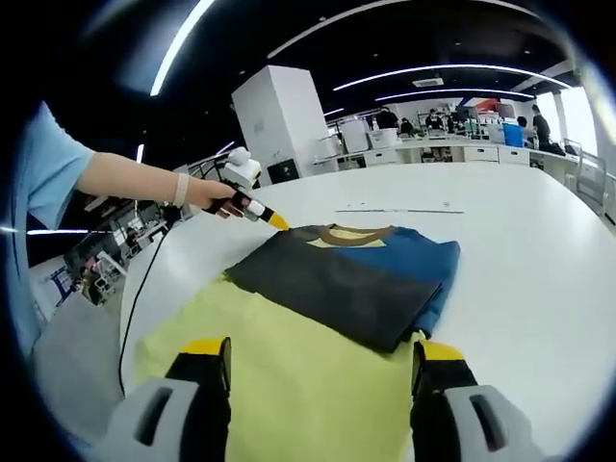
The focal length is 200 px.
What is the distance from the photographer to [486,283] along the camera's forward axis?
6.30 inches

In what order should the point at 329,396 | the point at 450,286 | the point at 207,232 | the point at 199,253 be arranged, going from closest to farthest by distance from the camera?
the point at 329,396 → the point at 450,286 → the point at 199,253 → the point at 207,232

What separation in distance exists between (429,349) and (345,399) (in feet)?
0.25

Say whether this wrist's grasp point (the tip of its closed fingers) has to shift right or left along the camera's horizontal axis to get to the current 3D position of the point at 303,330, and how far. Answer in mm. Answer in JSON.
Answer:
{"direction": "left", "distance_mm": 27}

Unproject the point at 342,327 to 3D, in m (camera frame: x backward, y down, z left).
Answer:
(-0.176, 0.075, -0.021)

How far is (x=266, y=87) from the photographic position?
217.0 centimetres

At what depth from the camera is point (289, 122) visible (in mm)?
2405

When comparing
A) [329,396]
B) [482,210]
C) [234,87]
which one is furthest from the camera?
[234,87]

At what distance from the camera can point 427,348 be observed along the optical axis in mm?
82

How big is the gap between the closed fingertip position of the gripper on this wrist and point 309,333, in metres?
0.07

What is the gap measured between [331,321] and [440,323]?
0.10m

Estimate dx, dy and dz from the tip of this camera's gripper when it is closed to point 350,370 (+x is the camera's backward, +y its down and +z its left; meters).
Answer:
(-0.009, 0.042, -0.014)

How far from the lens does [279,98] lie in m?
2.22

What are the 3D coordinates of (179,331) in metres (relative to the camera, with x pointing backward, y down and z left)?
(-0.226, 0.124, 0.204)

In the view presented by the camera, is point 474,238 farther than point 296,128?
No

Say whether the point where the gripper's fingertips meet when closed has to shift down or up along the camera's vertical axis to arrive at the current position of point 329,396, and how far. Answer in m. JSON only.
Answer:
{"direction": "down", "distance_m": 0.055}

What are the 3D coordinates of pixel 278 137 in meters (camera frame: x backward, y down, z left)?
(-2.541, -1.556, 0.574)

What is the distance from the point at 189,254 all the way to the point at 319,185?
1.955 ft

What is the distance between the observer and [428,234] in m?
0.28

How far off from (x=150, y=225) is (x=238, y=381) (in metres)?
5.82

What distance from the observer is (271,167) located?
259.6cm

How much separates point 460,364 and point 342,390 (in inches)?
3.64

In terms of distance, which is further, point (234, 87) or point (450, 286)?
point (234, 87)

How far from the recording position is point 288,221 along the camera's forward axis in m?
0.52

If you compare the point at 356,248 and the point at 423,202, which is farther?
the point at 423,202

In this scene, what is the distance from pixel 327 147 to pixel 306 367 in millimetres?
2613

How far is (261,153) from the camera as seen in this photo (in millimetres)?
2832
